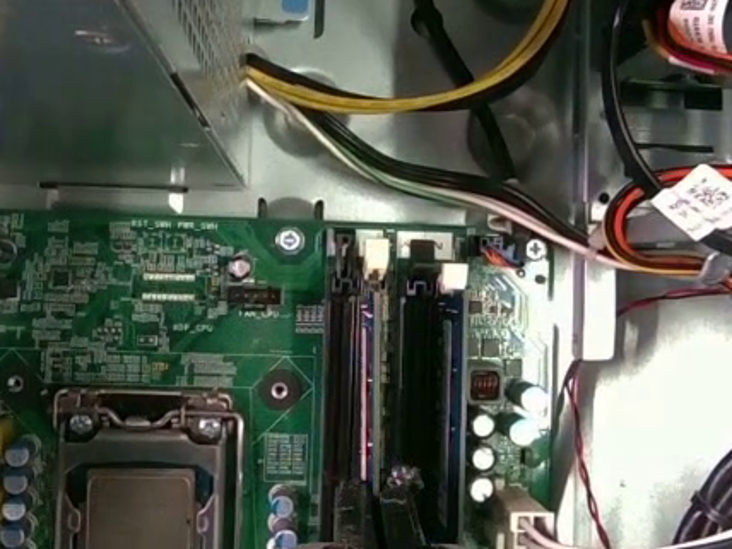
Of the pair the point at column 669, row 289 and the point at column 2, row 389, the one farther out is the point at column 669, row 289.
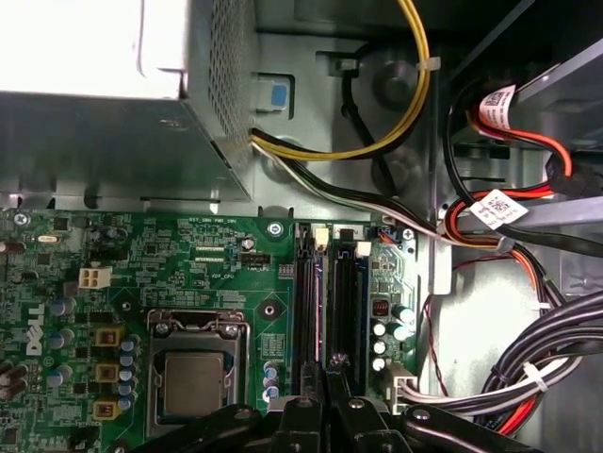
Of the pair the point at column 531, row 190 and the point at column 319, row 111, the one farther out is the point at column 319, row 111.
